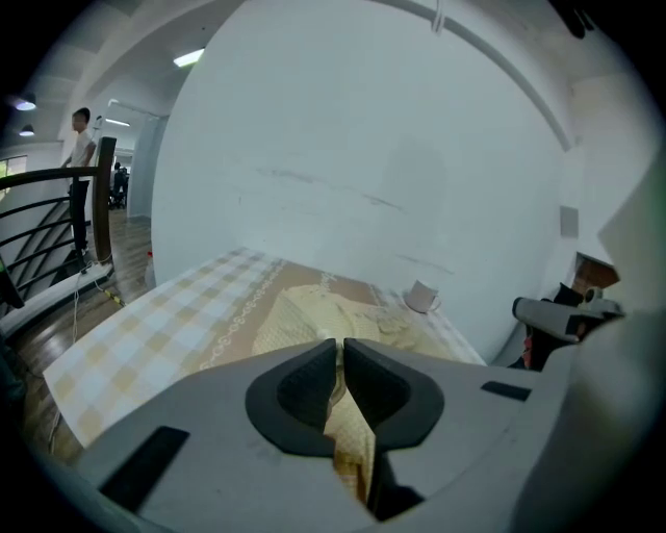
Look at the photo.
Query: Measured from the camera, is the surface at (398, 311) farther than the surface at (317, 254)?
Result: No
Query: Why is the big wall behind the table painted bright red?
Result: It isn't red; it's white.
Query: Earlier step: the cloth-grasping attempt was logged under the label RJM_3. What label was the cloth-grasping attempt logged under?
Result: RJM_3
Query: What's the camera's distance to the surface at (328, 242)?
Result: Around 0.525 m.
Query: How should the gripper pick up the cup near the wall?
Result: Grip it gently and keep it steady.
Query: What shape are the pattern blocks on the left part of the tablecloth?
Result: Squares, in a checked pattern
